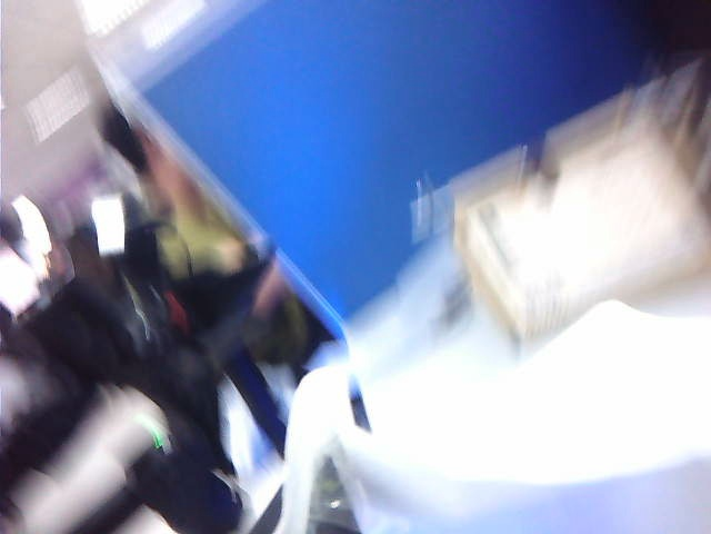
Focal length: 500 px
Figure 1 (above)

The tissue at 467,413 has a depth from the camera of 44.3 cm.
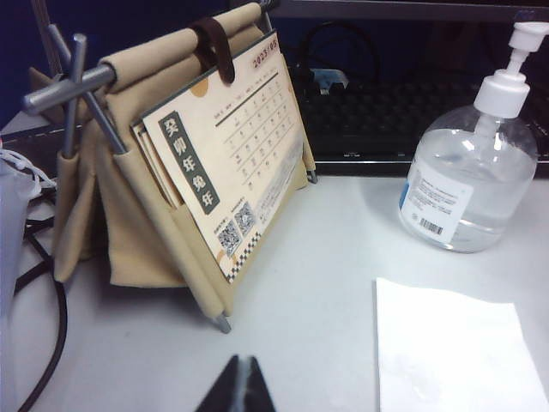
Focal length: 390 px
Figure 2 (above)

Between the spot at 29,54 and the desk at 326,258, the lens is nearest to the desk at 326,258.
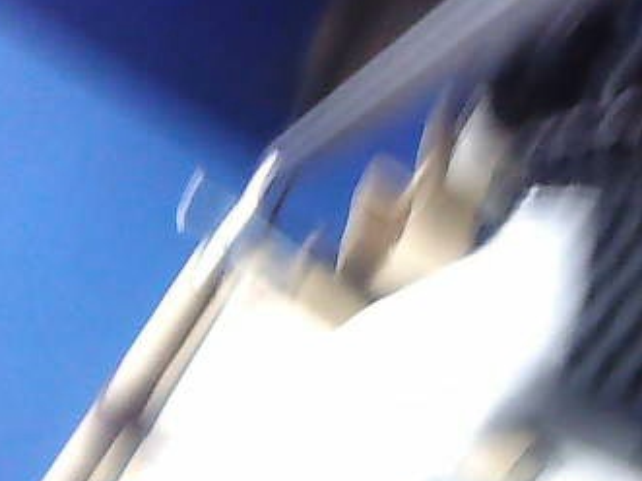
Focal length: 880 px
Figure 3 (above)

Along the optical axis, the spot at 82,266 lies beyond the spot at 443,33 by 34.8 cm.
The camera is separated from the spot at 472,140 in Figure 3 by 50.2 cm.
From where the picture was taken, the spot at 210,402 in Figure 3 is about 36.3 cm away.
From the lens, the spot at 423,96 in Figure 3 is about 26.5 cm away.
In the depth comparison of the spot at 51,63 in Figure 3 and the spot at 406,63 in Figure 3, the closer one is the spot at 406,63 in Figure 3.
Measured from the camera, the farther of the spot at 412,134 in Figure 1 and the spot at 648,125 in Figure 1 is the spot at 412,134 in Figure 1.
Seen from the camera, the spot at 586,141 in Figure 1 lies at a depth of 40.1 cm.
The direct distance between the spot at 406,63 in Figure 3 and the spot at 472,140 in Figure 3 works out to 25.4 cm.
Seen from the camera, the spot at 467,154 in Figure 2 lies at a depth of 28.6 cm.
